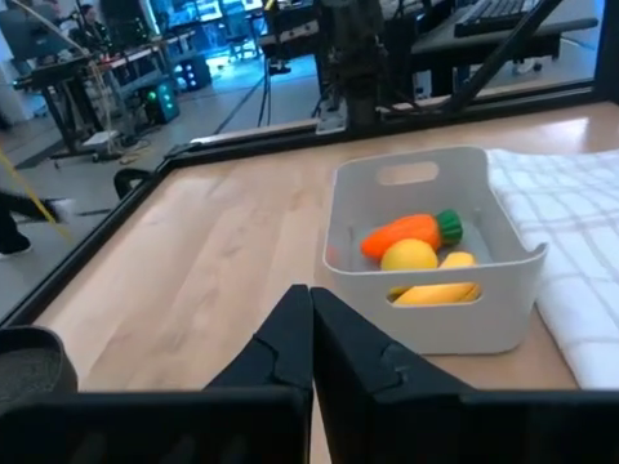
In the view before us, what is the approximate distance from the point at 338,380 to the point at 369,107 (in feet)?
2.189

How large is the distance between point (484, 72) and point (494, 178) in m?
0.281

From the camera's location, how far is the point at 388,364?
0.219 ft

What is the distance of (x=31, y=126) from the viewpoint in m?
5.030

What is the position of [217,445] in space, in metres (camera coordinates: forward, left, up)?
(0.035, 0.008, -0.019)

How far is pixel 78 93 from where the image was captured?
4.127 meters

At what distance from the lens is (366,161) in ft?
1.382

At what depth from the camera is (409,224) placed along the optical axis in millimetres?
384

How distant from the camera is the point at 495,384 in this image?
27.1 cm

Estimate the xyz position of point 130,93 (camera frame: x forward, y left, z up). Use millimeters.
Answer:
(4388, 1943, 1506)

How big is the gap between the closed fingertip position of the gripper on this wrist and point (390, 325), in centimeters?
18.8

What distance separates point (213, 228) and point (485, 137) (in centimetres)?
41.1

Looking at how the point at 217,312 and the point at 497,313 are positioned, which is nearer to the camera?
the point at 497,313

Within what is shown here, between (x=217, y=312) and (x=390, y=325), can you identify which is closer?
(x=390, y=325)

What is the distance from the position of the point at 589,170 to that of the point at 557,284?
218 mm

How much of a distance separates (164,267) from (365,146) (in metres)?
0.380

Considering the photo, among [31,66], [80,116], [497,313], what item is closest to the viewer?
[497,313]

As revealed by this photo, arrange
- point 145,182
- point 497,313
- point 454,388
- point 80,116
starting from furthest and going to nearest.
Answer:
point 80,116
point 145,182
point 497,313
point 454,388

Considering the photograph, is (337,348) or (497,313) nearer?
(337,348)

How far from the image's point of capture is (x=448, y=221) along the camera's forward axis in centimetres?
38.2

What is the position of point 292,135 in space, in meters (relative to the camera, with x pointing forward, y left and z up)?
(0.750, 0.033, 0.172)

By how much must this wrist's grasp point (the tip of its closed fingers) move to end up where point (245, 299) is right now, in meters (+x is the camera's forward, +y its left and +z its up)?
(0.282, 0.062, -0.044)

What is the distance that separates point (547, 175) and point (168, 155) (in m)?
0.623

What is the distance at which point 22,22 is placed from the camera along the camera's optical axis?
3.672m

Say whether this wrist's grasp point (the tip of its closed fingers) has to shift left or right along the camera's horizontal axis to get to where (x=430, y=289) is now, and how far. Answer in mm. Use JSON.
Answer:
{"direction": "right", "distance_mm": 83}

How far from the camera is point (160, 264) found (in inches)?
18.70

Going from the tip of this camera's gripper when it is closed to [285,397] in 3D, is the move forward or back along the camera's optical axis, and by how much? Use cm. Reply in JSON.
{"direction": "back", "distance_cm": 7.4}
